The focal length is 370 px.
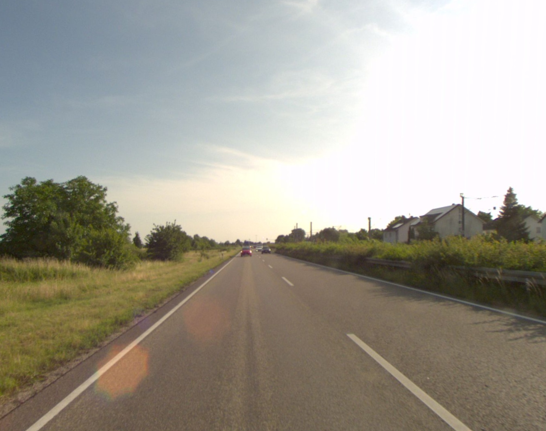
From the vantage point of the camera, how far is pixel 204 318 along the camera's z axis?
332 inches

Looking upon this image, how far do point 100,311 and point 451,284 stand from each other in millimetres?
10159

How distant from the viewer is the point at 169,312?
367 inches

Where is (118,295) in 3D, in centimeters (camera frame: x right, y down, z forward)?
(-599, 310, 1360)

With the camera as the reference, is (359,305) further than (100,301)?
No

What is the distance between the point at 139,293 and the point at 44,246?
2894 cm

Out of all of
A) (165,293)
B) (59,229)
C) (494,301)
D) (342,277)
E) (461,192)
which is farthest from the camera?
(461,192)

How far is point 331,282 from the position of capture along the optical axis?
16.0 m

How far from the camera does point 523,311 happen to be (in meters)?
8.36

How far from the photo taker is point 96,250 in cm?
2942

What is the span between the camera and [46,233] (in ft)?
116

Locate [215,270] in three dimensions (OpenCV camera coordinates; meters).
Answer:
(-4.08, 3.86, 25.06)

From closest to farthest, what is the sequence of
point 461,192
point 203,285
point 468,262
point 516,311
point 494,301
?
point 516,311, point 494,301, point 468,262, point 203,285, point 461,192

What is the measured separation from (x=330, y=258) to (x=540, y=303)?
65.6ft

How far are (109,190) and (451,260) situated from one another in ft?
120

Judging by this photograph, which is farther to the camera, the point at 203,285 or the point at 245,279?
the point at 245,279

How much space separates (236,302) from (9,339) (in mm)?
5949

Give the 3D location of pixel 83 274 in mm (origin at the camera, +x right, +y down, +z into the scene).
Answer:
(-13172, 4088, 24393)

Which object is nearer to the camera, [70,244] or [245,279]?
[245,279]

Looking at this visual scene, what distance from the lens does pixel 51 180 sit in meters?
39.5

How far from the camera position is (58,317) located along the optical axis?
8.20 m

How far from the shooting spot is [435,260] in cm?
1279

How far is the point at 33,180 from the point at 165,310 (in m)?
34.4
